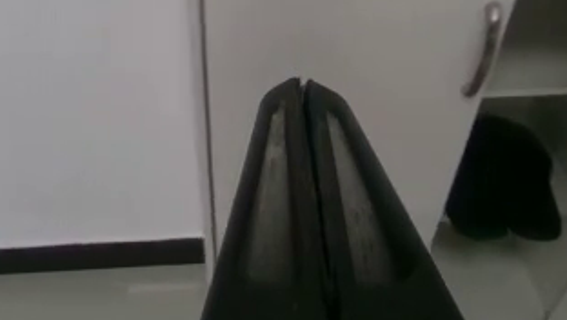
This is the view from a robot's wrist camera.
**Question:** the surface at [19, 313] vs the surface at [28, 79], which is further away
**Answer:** surface at [19, 313]

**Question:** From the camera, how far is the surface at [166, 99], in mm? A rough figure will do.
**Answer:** 807

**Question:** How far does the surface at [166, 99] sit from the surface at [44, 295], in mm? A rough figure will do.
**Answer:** 449

